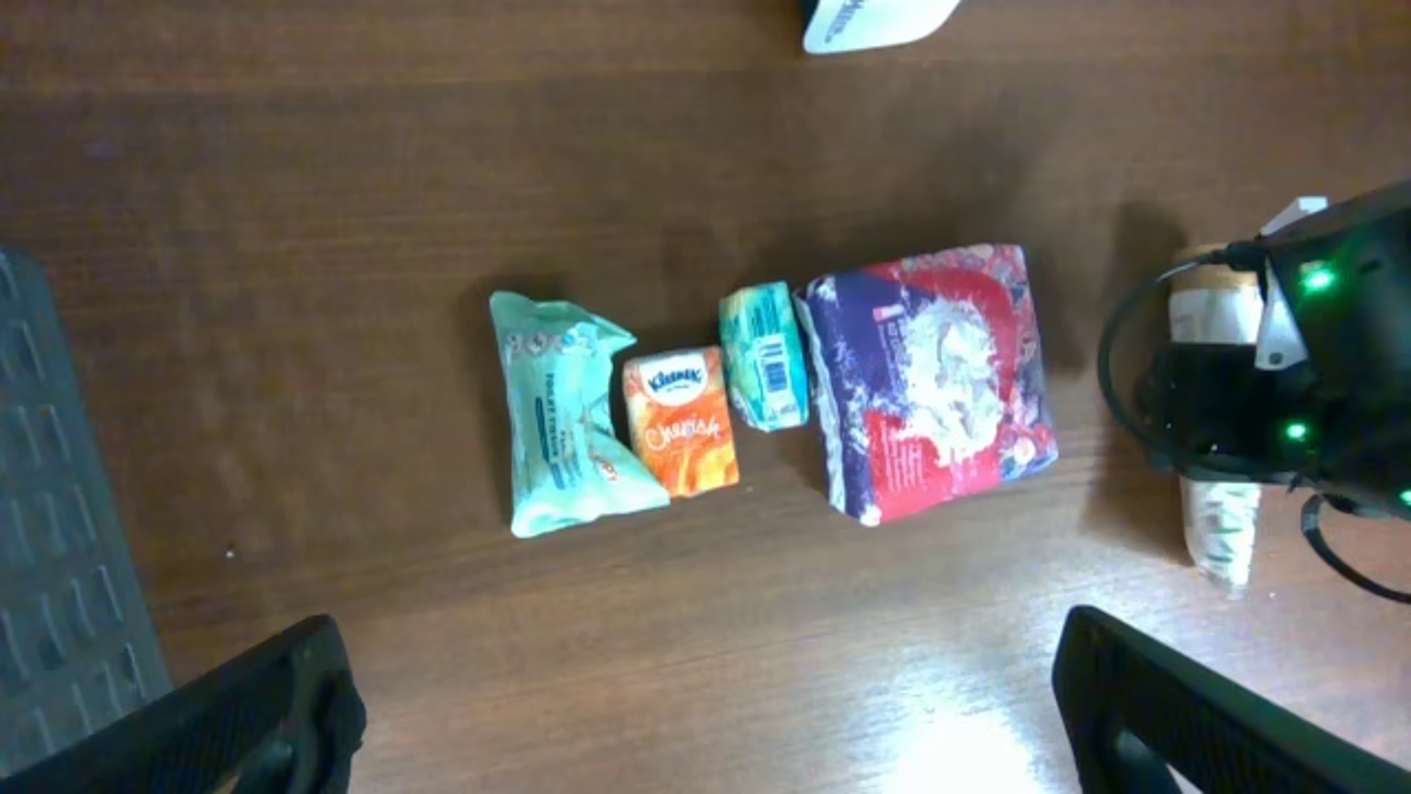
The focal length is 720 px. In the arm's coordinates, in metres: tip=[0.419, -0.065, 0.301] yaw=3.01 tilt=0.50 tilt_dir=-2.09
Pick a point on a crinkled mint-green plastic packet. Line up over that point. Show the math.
Crinkled mint-green plastic packet: at (585, 481)
Spot straight below the gripper: (598, 468)
Error right in the image ~ -0.007 m
Error up in the image ~ -0.007 m
Image right, in the arm's axes = (cos(yaw), sin(yaw)) = (cos(3.01), sin(3.01)) = (-0.991, 0.131)
Image up, in the arm's axes = (-sin(yaw), cos(yaw)) = (-0.131, -0.991)
Move = error right * image right + error up * image up = -0.007 * (-0.991, 0.131) + (-0.007) * (-0.131, -0.991) = (0.008, 0.006) m
New position = tip + move = (0.419, -0.065) + (0.008, 0.006) = (0.427, -0.059) m
Distance to move = sqrt(0.008**2 + 0.006**2) = 0.010 m
Lined up to begin with (within 0.02 m)? 0.010 < 0.02, so yes
